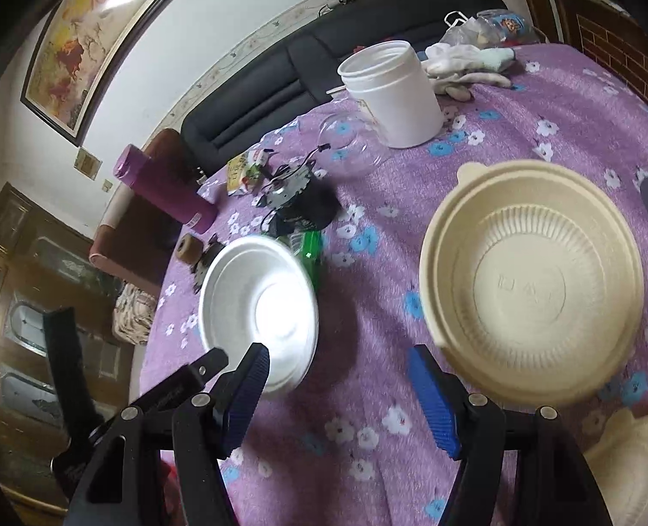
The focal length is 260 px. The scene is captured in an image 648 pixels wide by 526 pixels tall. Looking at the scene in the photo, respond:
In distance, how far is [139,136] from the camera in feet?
4.655

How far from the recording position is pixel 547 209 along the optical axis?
5.09 inches

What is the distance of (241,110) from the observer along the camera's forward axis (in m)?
1.154

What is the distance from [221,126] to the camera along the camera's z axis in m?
1.226

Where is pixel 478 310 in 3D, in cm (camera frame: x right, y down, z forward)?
(10.3, 3.1, 15.3)

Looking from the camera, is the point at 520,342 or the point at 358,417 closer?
the point at 520,342

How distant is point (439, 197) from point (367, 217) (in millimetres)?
68

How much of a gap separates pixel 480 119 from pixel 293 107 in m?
1.103

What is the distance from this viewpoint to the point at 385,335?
0.179 metres

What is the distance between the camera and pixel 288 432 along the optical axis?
0.192 meters

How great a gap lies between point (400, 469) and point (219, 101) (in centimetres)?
155.0

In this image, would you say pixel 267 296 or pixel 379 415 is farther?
pixel 267 296

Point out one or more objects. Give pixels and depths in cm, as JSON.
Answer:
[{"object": "cream bowl", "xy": [531, 280], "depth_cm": 13.8}, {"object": "white bowl", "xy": [257, 306], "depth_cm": 23.9}]

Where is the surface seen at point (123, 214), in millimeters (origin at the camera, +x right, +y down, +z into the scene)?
(-1029, -264, 1047)

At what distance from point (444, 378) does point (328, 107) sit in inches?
17.14

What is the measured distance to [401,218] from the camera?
8.72 inches

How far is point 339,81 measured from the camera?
0.973 m

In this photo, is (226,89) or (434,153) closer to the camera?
(434,153)
